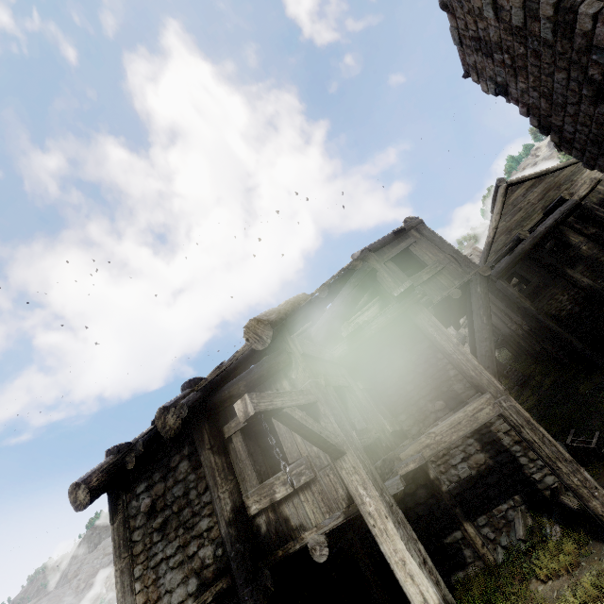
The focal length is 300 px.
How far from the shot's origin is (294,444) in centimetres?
502

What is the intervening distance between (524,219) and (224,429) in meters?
17.9

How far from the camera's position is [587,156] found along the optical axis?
32.2 ft

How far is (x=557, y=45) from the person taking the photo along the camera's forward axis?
7156 mm

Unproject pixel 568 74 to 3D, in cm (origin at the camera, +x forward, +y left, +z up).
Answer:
(761, -671, 574)

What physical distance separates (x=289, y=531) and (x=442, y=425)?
3609 mm

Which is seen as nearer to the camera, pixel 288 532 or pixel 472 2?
pixel 288 532

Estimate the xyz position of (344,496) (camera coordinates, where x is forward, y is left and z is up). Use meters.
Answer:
(4.49, -0.64, -2.90)

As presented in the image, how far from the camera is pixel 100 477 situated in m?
6.01

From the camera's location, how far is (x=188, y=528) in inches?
211

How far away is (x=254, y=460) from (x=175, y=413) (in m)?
1.63

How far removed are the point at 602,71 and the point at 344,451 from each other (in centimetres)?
994

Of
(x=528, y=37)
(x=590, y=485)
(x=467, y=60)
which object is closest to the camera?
(x=590, y=485)

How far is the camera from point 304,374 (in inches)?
211

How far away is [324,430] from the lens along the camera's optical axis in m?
3.39

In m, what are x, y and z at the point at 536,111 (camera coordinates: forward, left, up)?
(9.88, -7.67, 6.22)

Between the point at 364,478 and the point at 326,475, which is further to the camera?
the point at 326,475

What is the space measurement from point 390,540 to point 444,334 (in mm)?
4709

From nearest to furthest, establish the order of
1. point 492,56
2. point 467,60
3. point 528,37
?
point 528,37, point 492,56, point 467,60

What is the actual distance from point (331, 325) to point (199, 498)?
4.67 m

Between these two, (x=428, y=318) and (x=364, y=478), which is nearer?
(x=364, y=478)

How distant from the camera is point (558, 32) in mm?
6844

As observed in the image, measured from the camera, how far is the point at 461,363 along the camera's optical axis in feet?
21.2
